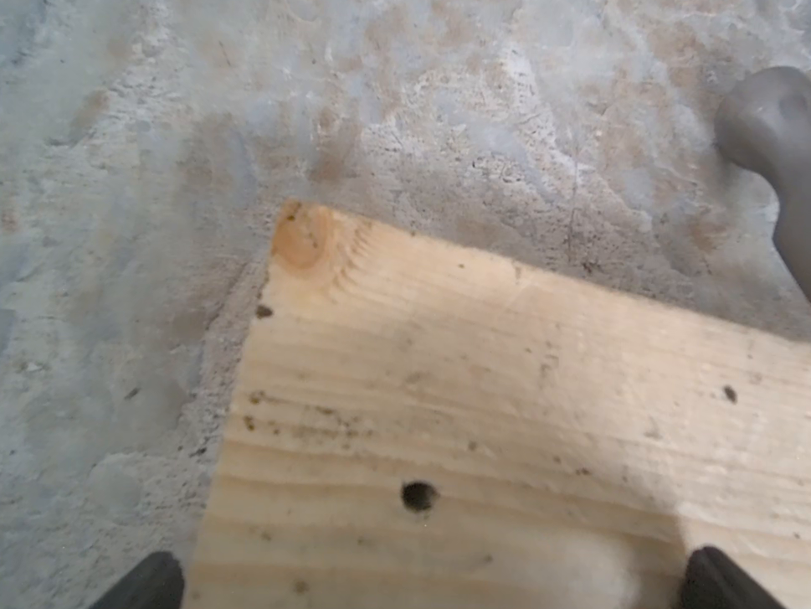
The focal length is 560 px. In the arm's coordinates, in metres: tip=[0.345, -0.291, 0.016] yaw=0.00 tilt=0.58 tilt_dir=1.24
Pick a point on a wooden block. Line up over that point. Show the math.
Wooden block: at (522, 403)
Spot straight below the gripper: (434, 567)
Gap right in the picture ≈ 0.013 m
Gap up in the picture ≈ 0.026 m
Picture right, in the arm's axes = (cos(yaw), sin(yaw)) = (cos(0.00), sin(0.00)) = (1.000, 0.000)
Picture up, in the arm's axes = (-sin(yaw), cos(yaw)) = (0.000, 1.000)
Move = gap right × picture right + gap up × picture up = 0.013 × (1.000, 0.000) + 0.026 × (0.000, 1.000) = (0.013, 0.026) m
Target = tip + move = (0.345, -0.291) + (0.013, 0.026) = (0.358, -0.265) m
Distance to move = √(0.013² + 0.026²) = 0.029 m
Already lined up (within 0.02 m)? 0.029 ≥ 0.02, so no
